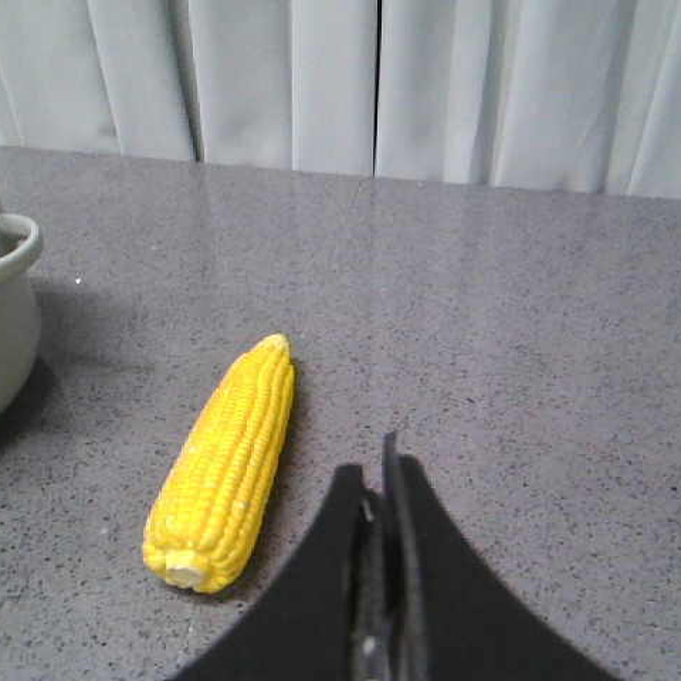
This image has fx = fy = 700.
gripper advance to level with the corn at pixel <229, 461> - 19.8 cm
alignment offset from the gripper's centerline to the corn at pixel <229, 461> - 7.1 cm left; 11.2 cm down
